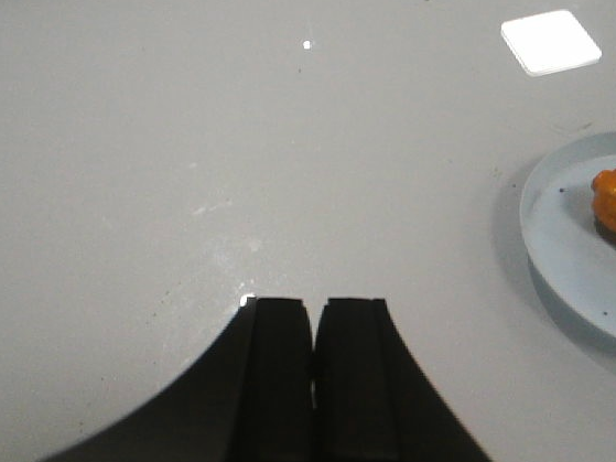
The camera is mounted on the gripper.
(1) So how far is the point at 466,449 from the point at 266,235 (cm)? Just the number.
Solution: 35.2
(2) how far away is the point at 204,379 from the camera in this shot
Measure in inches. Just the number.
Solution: 3.4
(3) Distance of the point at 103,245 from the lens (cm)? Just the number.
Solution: 43.0
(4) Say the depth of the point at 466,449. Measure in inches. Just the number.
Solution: 2.9
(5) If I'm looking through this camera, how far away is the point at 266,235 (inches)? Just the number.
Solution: 16.6
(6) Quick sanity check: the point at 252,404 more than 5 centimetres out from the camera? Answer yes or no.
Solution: yes
